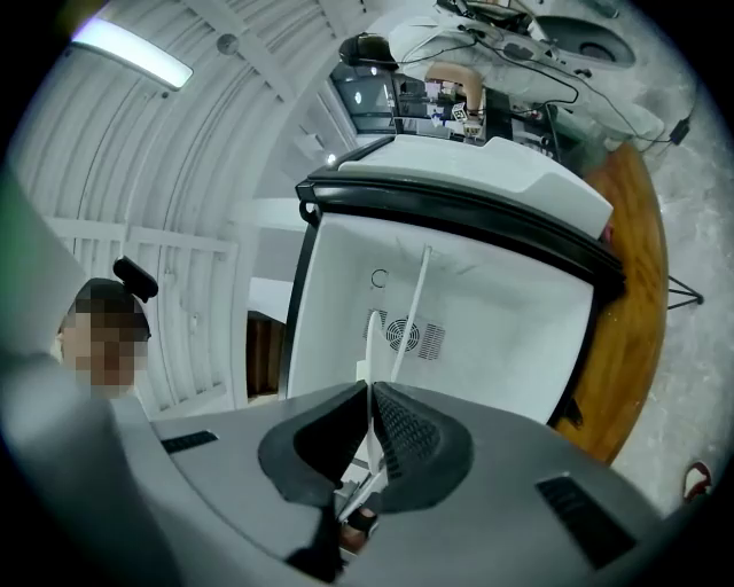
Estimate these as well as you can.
Query: What distance is point (349,401) from the camera at in inches? Just the number.
Result: 3.4
Query: I'd like to know the distance between point (349,401) and point (430,419). Measure in inches. Just the number.
Result: 1.7
Query: What's the z-distance of point (390,431) from the camera in inches? Just the number.
Result: 3.4
